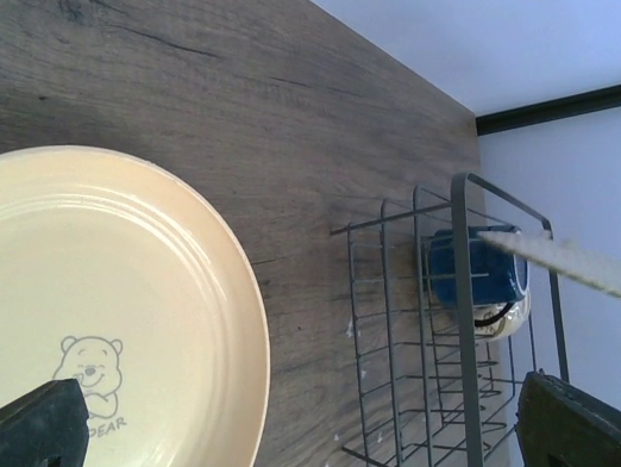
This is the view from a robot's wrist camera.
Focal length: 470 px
Question: How far is the spot at pixel (391, 119) from the spot at pixel (88, 312) (inches)? Use a full sentence.
Answer: Measured point to point, the spot at pixel (391, 119) and the spot at pixel (88, 312) are 15.8 inches apart.

Question: Let me know the depth of the spot at pixel (391, 119). Report lengths in inches. Use a full sentence.
Answer: From where the picture was taken, the spot at pixel (391, 119) is about 20.5 inches away.

Question: Camera distance of the spot at pixel (609, 413) (inches)? Use a full sentence.
Answer: The depth of the spot at pixel (609, 413) is 2.9 inches.

Question: Give me the range from the camera to the spot at pixel (283, 280). Report lengths in inches. Use a full sentence.
Answer: Along the camera's viewing axis, the spot at pixel (283, 280) is 13.2 inches out.

Question: Which sits further from the lens, the spot at pixel (88, 312) or the spot at pixel (255, 179)? Use a full sentence.
Answer: Between the spot at pixel (255, 179) and the spot at pixel (88, 312), the greater distance from the camera belongs to the spot at pixel (255, 179).

Question: the depth at the spot at pixel (488, 53) (inches)? Use a full sentence.
Answer: The distance between the camera and the spot at pixel (488, 53) comes out to 22.3 inches.

Question: Please estimate how far the spot at pixel (488, 53) lies from the spot at pixel (255, 179). Report lengths in inches. Use a full sentence.
Answer: The distance from the spot at pixel (488, 53) to the spot at pixel (255, 179) is 15.6 inches.

Question: Distance of the spot at pixel (187, 338) from camera < 4 inches? Write 1 for yes and 0 for no.
Answer: 0

